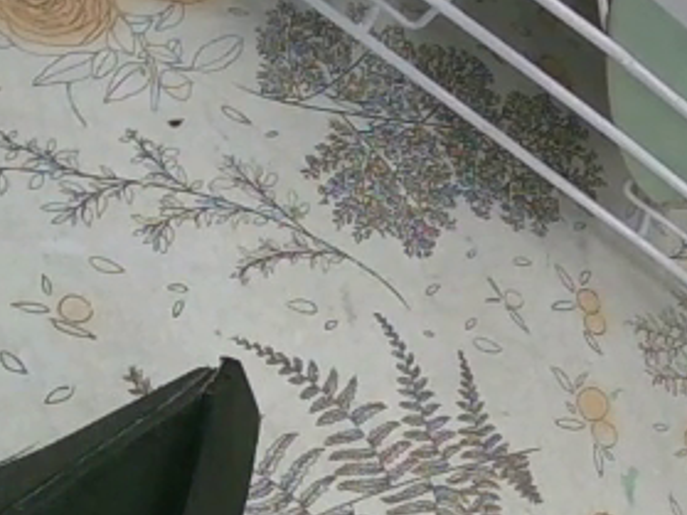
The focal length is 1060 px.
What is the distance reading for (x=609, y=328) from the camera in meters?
0.34

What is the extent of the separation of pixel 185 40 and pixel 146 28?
11 mm

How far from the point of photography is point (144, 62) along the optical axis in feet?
1.00

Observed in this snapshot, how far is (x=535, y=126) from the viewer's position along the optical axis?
37.0cm

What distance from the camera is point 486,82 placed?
36.7 cm

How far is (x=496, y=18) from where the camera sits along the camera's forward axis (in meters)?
0.38

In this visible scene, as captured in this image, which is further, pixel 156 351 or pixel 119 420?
pixel 156 351

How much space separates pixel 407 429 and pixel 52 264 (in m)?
0.10

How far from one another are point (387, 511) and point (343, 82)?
0.441ft

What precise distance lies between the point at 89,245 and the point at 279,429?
0.07 metres

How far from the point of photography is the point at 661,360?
0.35 m

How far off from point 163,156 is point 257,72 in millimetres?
44

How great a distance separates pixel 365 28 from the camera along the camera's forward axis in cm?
34.6

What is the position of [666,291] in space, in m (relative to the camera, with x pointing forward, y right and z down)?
(0.366, 0.116, 0.013)

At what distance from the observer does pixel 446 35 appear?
1.212 ft

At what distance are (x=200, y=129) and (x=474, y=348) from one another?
10.0cm

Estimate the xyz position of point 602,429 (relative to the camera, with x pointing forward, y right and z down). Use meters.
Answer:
(0.325, 0.081, 0.054)

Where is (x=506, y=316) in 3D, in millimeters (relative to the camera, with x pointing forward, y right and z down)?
(327, 51, 18)

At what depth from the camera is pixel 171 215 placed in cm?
29.0
